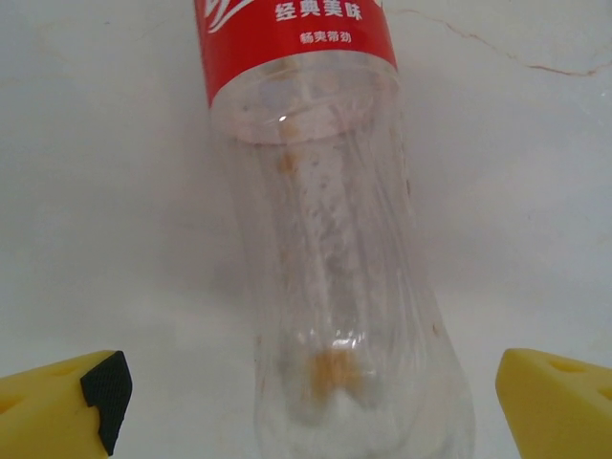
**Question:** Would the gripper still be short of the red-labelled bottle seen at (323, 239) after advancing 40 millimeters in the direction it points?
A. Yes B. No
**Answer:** A

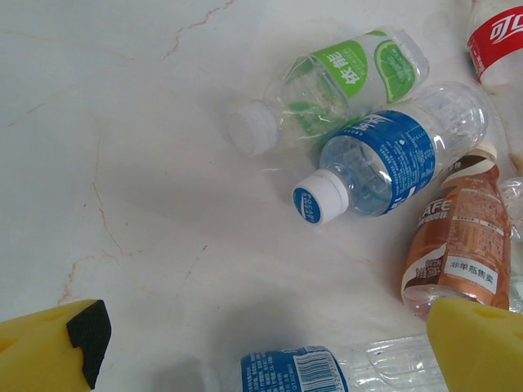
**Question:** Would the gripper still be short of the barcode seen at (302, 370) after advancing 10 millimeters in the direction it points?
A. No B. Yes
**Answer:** B

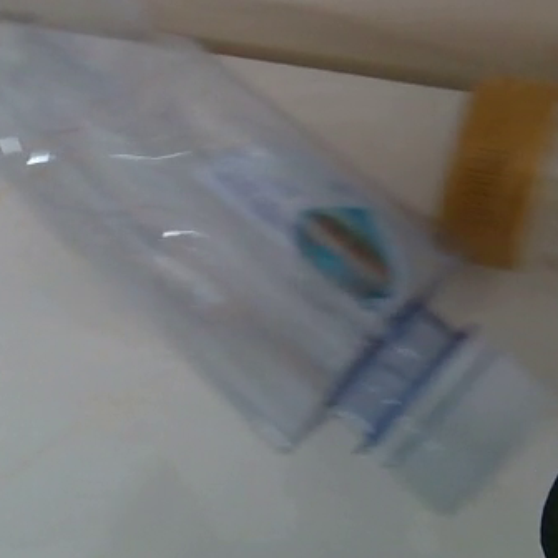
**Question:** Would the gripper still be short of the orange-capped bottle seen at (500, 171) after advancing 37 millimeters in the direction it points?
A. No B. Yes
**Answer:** B

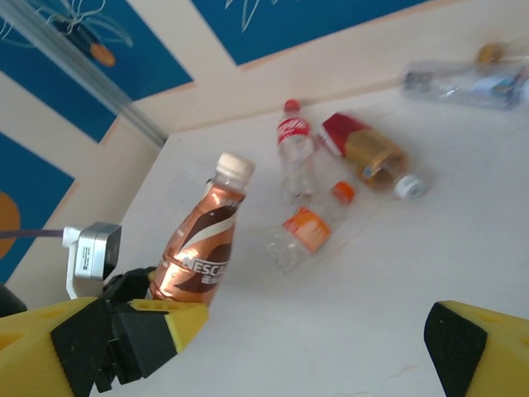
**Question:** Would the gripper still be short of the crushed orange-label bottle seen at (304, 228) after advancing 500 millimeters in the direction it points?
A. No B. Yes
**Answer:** A

